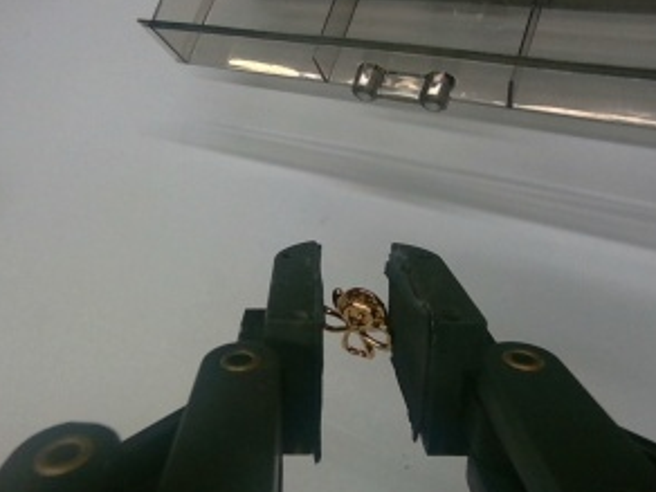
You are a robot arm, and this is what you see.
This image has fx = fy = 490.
Question: What's the range from the camera to the small gold ornament at (358, 320)? [millimeters] A rough figure will do. Say it as you would aloud.
Answer: One hundred six millimetres

Question: The spot at pixel (338, 448) or the spot at pixel (216, 333), which one's closer?
Answer: The spot at pixel (338, 448)

Question: Depth check: which is nearer the camera, the spot at pixel (34, 358) or the spot at pixel (565, 254)?
Answer: The spot at pixel (565, 254)

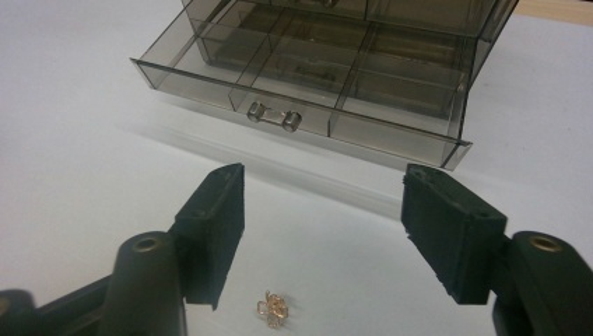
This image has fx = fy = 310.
Question: What's the range from the camera to the small metal handle at (274, 118)? [millimeters] A rough figure will do. Say it as you would aloud.
Answer: One hundred ninety-six millimetres

Question: The spot at pixel (32, 217) or the spot at pixel (102, 73), which one's closer?
Answer: The spot at pixel (32, 217)

Question: Depth check: which is nearer the camera, the spot at pixel (23, 88) or the spot at pixel (44, 223)?
Answer: The spot at pixel (44, 223)

